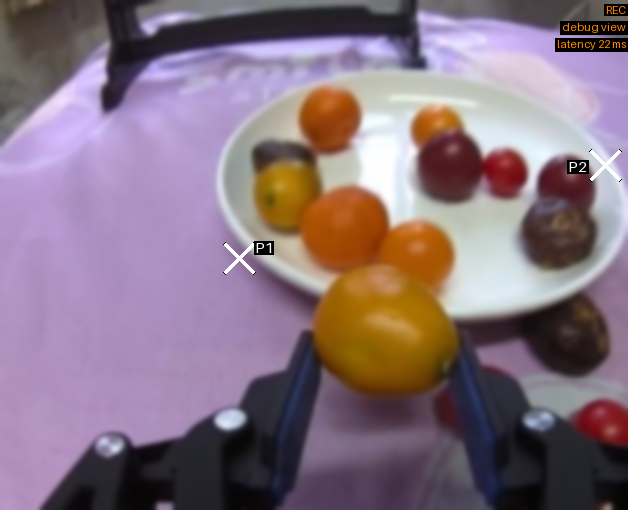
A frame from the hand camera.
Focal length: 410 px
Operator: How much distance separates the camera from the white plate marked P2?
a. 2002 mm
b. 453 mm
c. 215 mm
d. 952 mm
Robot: c. 215 mm
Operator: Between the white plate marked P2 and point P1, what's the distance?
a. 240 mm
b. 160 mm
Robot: a. 240 mm
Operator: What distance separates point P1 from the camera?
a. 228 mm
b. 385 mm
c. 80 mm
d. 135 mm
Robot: a. 228 mm
